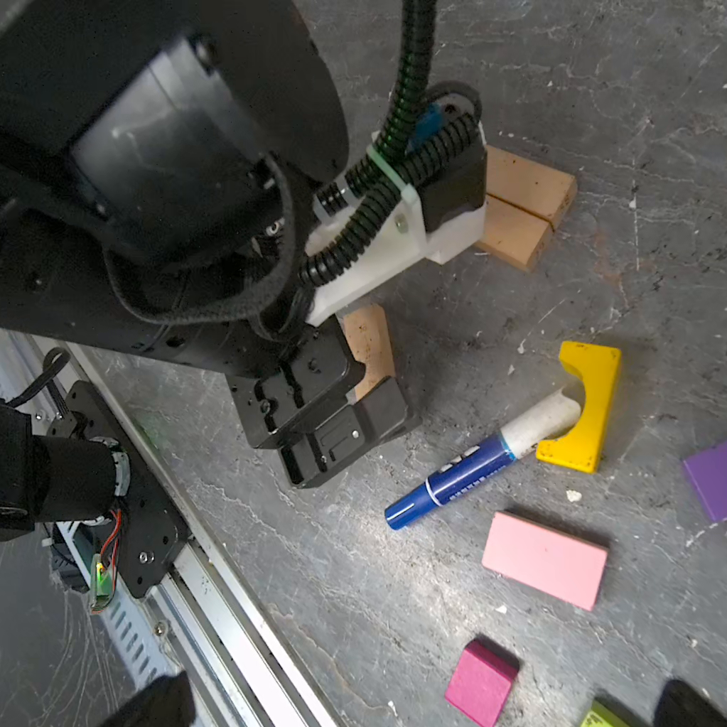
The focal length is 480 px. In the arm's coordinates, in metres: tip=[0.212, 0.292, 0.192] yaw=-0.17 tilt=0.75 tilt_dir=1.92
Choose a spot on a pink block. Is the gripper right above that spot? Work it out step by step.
Pink block: pixel (533, 555)
Spot straight below the gripper: (552, 584)
Error right in the image ≈ -0.009 m
Error up in the image ≈ 0.014 m
Image right, in the arm's axes = (cos(yaw), sin(yaw)) = (cos(-0.17), sin(-0.17)) = (0.986, -0.169)
Image up, in the arm's axes = (-sin(yaw), cos(yaw)) = (0.169, 0.986)
Move = error right × image right + error up × image up = -0.009 × (0.986, -0.169) + 0.014 × (0.169, 0.986) = (-0.007, 0.015) m
Target = tip + move = (0.212, 0.292) + (-0.007, 0.015) = (0.205, 0.307) m
Length of the move = √((-0.007)² + 0.015²) = 0.017 m
Lined up (within 0.02 m)? 0.017 < 0.02, so yes
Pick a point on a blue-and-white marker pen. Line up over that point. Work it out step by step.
Blue-and-white marker pen: pixel (552, 416)
Spot straight below the gripper: (552, 584)
Error right in the image ≈ 0.004 m
Error up in the image ≈ 0.081 m
Image right, in the arm's axes = (cos(yaw), sin(yaw)) = (cos(-0.17), sin(-0.17)) = (0.986, -0.169)
Image up, in the arm's axes = (-sin(yaw), cos(yaw)) = (0.169, 0.986)
Move = error right × image right + error up × image up = 0.004 × (0.986, -0.169) + 0.081 × (0.169, 0.986) = (0.018, 0.079) m
Target = tip + move = (0.212, 0.292) + (0.018, 0.079) = (0.230, 0.371) m
Length of the move = √(0.018² + 0.079²) = 0.081 m
Lined up before the move (within 0.02 m)? 0.081 ≥ 0.02, so no
